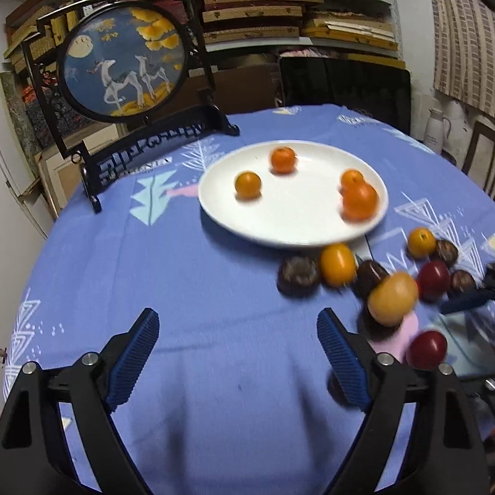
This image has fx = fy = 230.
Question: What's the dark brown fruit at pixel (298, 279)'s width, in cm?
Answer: 3.9 centimeters.

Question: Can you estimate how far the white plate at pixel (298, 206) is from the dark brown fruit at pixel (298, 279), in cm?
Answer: 12.5 centimeters.

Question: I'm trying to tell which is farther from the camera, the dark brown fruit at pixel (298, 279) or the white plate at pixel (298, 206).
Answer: The white plate.

